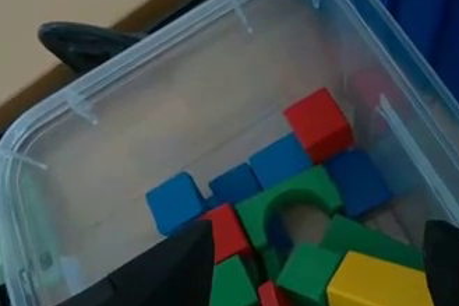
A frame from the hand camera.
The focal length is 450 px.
1. Toward which side of the frame must the tub at column 56, row 132 be moved to get to the red cube at column 318, row 123? Choose left or right.
A) right
B) left
A
2. Where is the red cube at column 318, row 123 vertically in the frame compared to the yellow block at column 384, row 299, up or down?
A) up
B) down
A
3. what's the camera-frame offset from the yellow block at column 384, row 299 to the tub at column 56, row 132 (left/right, up/down, forward/back)?
A) 15.6 cm right, 8.2 cm up and 1.2 cm back
B) 15.6 cm left, 8.2 cm up and 1.2 cm back
C) 15.6 cm right, 8.2 cm down and 1.2 cm back
D) 15.6 cm left, 8.2 cm down and 1.2 cm back
B
4. Please say whether the yellow block at column 384, row 299 appears left or right of the green arch in the photo.
A) right
B) left
A
5. The yellow block at column 384, row 299 won't move. To reach it, does the green arch go up or down in the image?
A) up
B) down
B
6. Is the red cube at column 318, row 123 too wide to fit between gripper fingers opened all the way to 5.8 cm?
A) Yes
B) No
B
